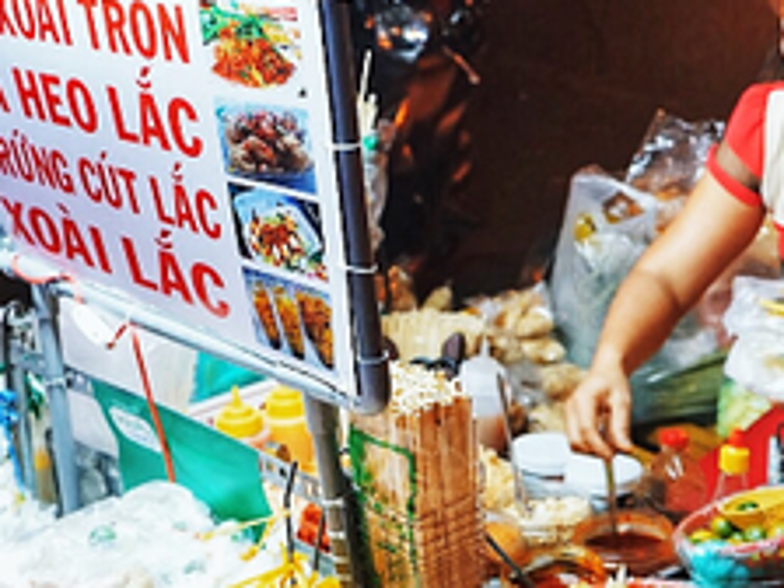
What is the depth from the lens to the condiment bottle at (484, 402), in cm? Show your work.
Edge pixels: (474, 355), (505, 450)
Actual size across the view ≈ 17.6 cm
Size in the image = sqrt((505 - 474)^2 + (450 - 355)^2) = 100 px
Focal length ≈ 1760 px
Distance = focal length * actual size / size in the image = 1760 * 17.6 / 100 = 309.8 cm
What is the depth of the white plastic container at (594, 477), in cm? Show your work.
Edge pixels: (564, 480), (642, 480)
Actual size across the view ≈ 13.0 cm
Size in the image = 642 - 564 = 78 px
Distance = focal length * actual size / size in the image = 1760 * 13.0 / 78 = 293.3 cm
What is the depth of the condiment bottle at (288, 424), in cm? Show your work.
Edge pixels: (284, 386), (302, 471)
Actual size across the view ≈ 13.3 cm
Size in the image = sqrt((302 - 284)^2 + (471 - 386)^2) = 87 px
Distance = focal length * actual size / size in the image = 1760 * 13.3 / 87 = 269.1 cm
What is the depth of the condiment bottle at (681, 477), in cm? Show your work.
Edge pixels: (684, 423), (684, 516)
Actual size across the view ≈ 16.5 cm
Size in the image = 516 - 423 = 93 px
Distance = focal length * actual size / size in the image = 1760 * 16.5 / 93 = 312.3 cm
